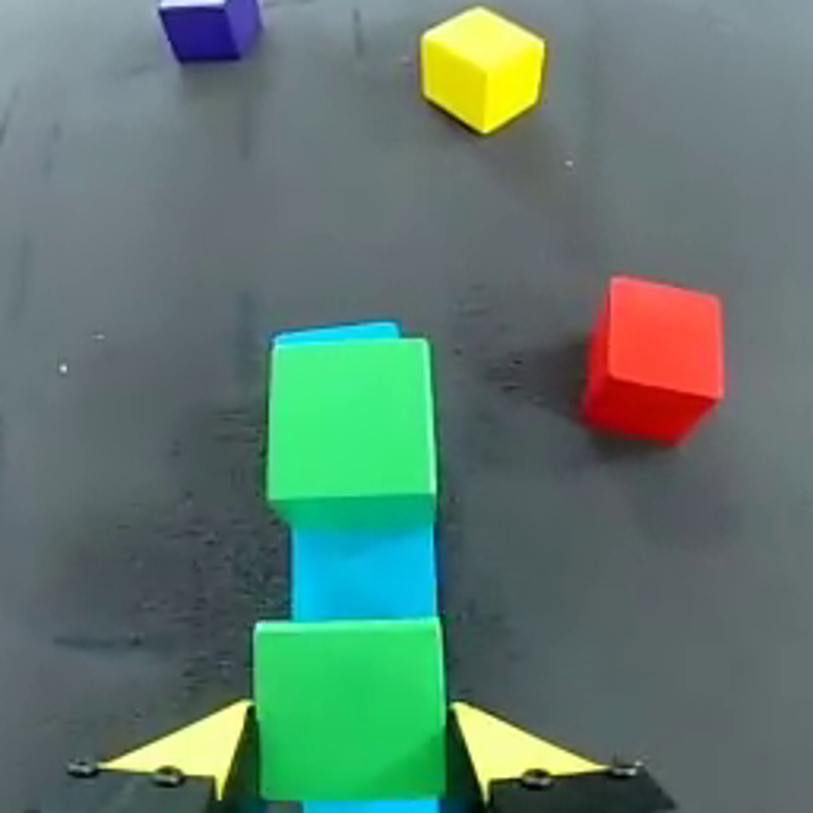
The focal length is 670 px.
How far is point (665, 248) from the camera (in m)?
0.190
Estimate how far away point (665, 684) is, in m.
0.150
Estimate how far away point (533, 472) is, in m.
0.172
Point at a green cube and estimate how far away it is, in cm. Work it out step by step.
Position in the image: (349, 710)
Edges: (254, 710), (444, 710)
Size in the image = 444 - 254 = 190 px
True size: about 3.0 cm
Distance from the camera = focal length * true size / size in the image = 670 * 3.0 / 190 = 10.6 cm
